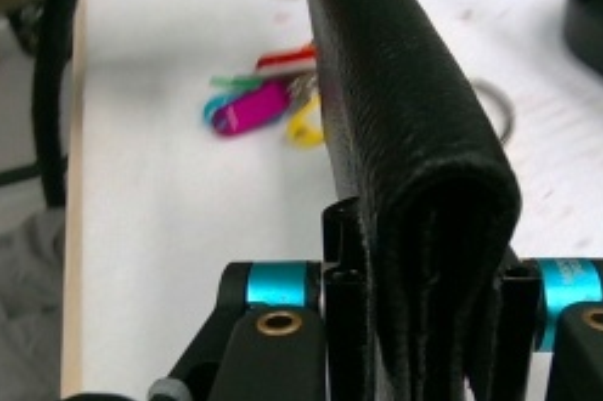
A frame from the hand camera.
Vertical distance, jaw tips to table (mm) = 65
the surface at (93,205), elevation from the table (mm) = 0
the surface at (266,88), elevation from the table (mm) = 15
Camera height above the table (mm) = 153
